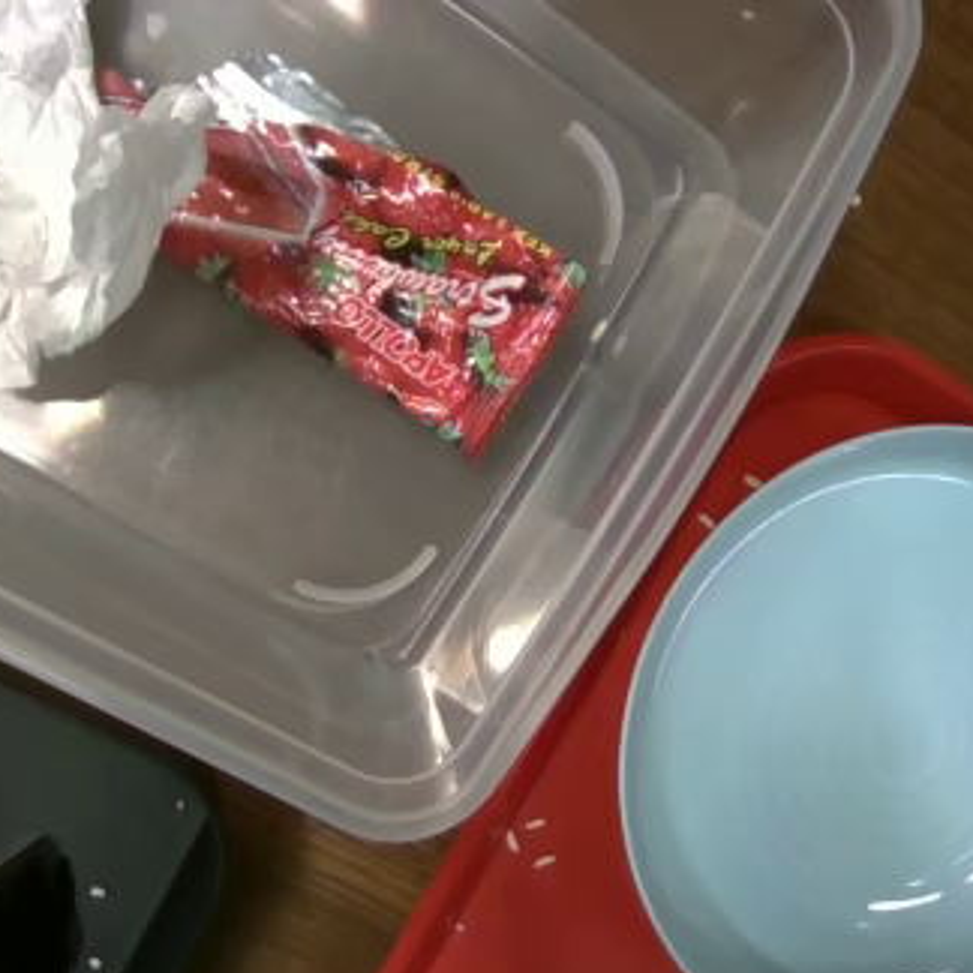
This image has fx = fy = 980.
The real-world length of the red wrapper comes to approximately 9.2 centimeters.
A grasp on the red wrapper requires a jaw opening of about 5.2 centimeters.
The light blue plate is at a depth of 29.3 centimeters.
